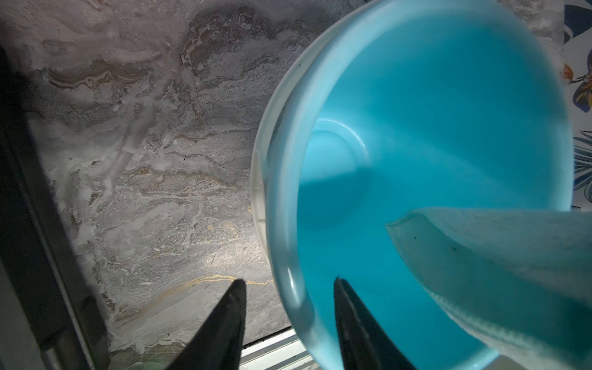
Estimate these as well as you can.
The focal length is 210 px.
The spot at pixel x=262, y=58 is at a depth of 0.236 metres.
The distance from the camera to the spot at pixel x=231, y=36 comes out to 0.222 metres.
Between the spot at pixel x=313, y=35 and the spot at pixel x=151, y=89, the nearer to the camera turns out to be the spot at pixel x=151, y=89.
Measured from the camera, the farther of the spot at pixel x=238, y=299 and the spot at pixel x=174, y=241 is the spot at pixel x=174, y=241.
